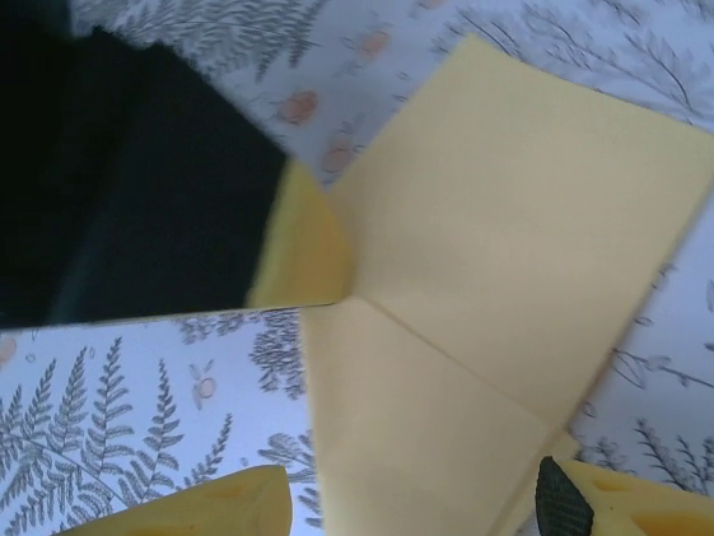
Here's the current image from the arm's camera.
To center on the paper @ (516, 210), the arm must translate right.
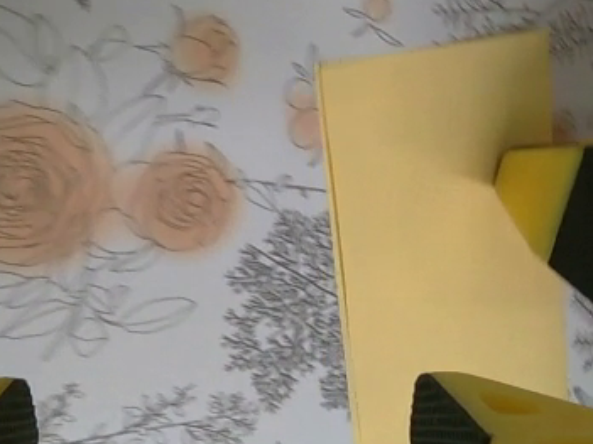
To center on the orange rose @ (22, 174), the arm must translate left.
